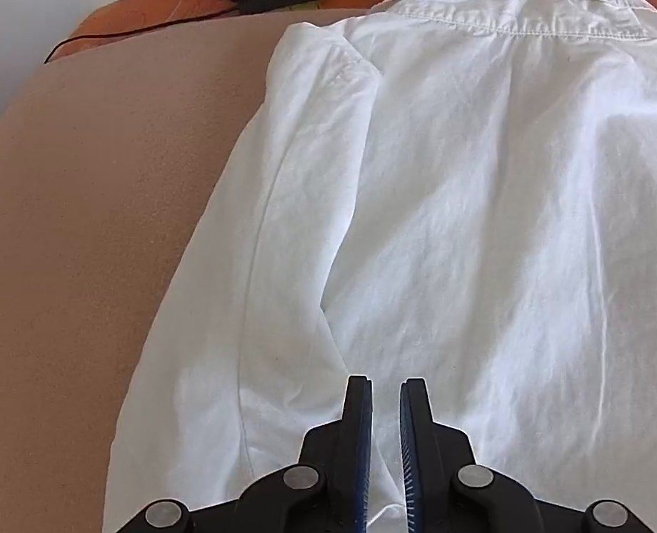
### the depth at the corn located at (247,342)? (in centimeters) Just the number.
no corn in view

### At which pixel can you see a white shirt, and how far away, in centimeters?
(555,228), 14.2 cm

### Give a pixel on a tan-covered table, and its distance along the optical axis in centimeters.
(41,228), 23.3 cm

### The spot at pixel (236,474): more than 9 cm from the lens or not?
yes

